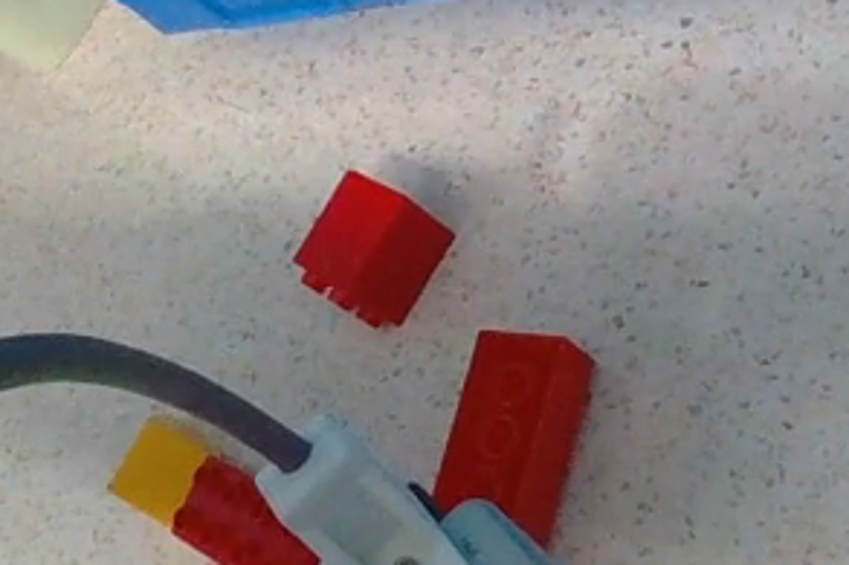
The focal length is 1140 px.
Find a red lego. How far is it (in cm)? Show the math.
Position in the image: (520, 409)
Edges: (456, 413), (573, 446)
Span in the image = sqrt((573 - 456)**2 + (446 - 413)**2) = 122 px
True span ~ 3.7 cm
Distance from the camera = focal length * true span / span in the image = 1140 * 3.7 / 122 = 34.6 cm
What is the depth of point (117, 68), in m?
0.561
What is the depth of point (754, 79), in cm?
35.0
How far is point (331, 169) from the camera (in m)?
0.447
